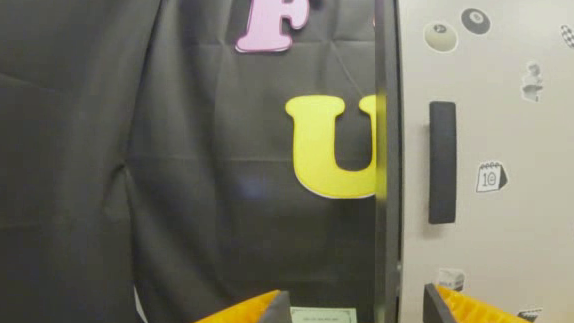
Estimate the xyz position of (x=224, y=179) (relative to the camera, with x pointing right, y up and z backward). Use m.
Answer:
(-0.205, -0.068, -1.031)

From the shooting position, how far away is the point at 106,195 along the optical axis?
37.60 inches

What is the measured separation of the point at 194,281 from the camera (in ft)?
3.454

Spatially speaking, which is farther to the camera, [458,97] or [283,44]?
[283,44]

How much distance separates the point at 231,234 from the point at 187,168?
0.284 meters

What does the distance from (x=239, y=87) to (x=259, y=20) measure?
319 mm

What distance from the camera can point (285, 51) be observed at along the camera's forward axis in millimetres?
1068

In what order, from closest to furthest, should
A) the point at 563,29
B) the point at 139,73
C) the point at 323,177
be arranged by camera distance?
the point at 563,29
the point at 323,177
the point at 139,73

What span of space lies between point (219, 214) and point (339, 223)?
1.281 feet

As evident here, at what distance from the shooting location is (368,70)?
1.004 meters

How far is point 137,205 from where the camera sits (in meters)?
1.066

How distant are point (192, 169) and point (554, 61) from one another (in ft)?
3.384

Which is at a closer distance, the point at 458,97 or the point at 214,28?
the point at 458,97

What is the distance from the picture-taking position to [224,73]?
1.082 m

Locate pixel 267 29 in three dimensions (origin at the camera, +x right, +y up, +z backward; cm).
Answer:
(-9.0, 54.6, -109.1)

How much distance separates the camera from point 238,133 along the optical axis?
3.401 feet

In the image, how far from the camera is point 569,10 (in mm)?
332
